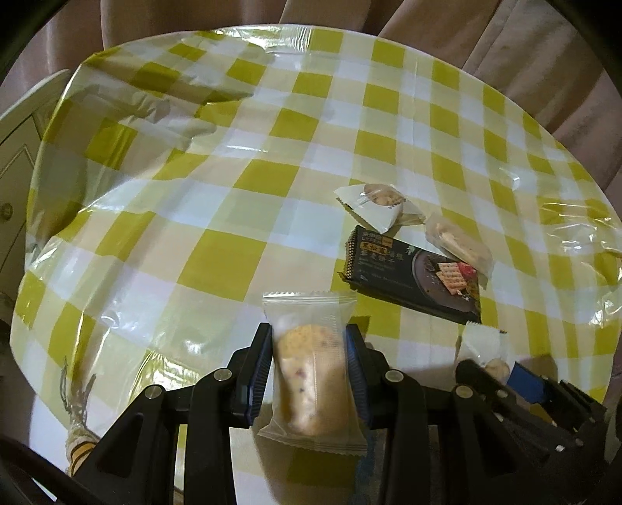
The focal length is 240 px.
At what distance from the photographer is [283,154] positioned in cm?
25.7

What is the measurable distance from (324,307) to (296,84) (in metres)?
0.36

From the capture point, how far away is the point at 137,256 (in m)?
0.17

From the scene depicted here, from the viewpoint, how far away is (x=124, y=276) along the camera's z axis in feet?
0.51

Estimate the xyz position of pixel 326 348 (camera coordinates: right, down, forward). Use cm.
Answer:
(1.0, 3.8, 11.0)

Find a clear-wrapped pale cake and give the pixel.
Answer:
(308, 373)

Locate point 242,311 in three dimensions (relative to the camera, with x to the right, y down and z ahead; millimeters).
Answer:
(-43, 29, 157)

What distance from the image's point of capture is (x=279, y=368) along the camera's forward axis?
4.27 inches

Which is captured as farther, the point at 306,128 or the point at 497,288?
the point at 306,128

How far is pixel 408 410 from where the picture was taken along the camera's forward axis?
60 mm

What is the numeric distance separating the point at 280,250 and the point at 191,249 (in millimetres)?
73

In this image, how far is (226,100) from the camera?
267 mm

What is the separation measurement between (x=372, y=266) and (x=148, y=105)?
12.64 inches

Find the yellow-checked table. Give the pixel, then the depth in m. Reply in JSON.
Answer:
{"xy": [218, 264], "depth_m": 0.173}

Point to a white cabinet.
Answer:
(15, 147)

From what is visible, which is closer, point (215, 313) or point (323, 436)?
point (323, 436)

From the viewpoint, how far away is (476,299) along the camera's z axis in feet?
0.53

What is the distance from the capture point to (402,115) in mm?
294

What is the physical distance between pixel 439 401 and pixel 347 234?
0.512 feet

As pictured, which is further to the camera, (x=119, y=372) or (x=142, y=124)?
(x=142, y=124)
